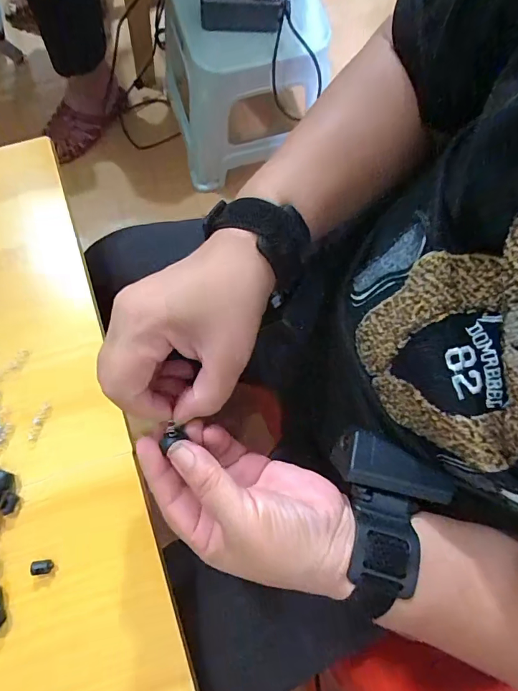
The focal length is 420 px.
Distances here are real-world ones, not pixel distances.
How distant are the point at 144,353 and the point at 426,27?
0.828 ft

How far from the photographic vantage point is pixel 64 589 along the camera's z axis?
0.960 feet

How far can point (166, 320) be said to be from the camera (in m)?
0.205

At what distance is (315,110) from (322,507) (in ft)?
0.843

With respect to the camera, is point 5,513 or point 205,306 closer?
point 205,306

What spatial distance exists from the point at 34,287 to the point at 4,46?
970 millimetres

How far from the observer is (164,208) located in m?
0.936

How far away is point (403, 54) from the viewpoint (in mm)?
267

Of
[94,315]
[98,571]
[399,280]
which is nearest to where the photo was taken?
[399,280]

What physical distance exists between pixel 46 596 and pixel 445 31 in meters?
0.452

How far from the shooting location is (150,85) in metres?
1.002

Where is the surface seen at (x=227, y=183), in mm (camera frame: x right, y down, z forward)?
(-74, -349, 912)

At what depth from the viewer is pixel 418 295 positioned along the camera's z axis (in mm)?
239

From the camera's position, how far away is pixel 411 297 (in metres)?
0.242

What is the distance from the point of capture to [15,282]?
13.52 inches

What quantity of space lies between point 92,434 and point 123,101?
890mm

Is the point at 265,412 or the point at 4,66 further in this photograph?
the point at 4,66

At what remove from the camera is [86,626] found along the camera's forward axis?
286 mm

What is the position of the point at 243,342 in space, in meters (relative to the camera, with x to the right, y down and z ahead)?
(-0.010, -0.001, 0.226)

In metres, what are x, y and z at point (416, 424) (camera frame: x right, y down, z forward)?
(0.096, 0.050, 0.262)

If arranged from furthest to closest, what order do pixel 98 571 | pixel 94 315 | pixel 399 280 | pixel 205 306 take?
1. pixel 94 315
2. pixel 98 571
3. pixel 399 280
4. pixel 205 306

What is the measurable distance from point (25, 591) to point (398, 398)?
298mm

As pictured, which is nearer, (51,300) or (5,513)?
(5,513)
